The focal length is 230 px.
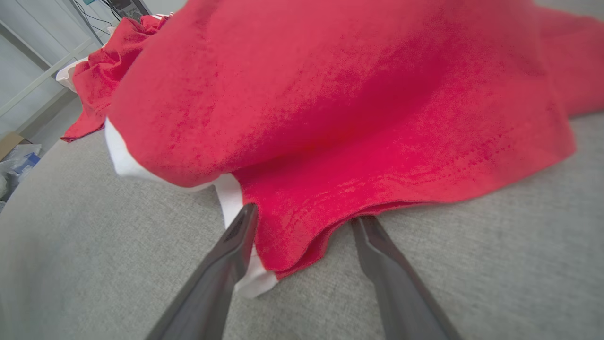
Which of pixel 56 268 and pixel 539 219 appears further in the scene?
pixel 56 268

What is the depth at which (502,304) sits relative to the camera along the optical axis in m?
0.07

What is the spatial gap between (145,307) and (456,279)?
142mm

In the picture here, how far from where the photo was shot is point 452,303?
70 millimetres

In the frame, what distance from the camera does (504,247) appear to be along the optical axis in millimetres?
75

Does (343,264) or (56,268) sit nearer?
(343,264)

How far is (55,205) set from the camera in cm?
22.1

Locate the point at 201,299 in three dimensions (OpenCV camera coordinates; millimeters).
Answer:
(-28, 35, 61)

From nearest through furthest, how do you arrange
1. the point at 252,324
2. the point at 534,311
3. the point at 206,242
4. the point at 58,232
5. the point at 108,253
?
the point at 534,311 < the point at 252,324 < the point at 206,242 < the point at 108,253 < the point at 58,232

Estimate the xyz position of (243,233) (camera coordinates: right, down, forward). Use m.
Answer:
(-0.022, 0.024, 0.085)

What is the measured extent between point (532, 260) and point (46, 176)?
44.8 centimetres

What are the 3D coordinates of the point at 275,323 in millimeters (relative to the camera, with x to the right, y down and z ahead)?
(-10, 59, 84)

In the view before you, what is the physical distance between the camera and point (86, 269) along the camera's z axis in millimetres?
147

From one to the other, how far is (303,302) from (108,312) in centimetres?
11.8

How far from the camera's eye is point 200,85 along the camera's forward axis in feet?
0.35

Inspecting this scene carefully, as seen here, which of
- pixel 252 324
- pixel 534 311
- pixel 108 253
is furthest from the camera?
pixel 108 253

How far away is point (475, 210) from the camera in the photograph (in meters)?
0.08

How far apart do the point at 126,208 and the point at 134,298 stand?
0.08 meters

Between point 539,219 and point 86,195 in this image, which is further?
point 86,195

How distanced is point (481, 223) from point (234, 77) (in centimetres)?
11.4

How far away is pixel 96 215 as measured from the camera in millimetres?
179

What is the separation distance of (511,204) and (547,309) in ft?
0.12

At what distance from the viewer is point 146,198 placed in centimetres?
16.7
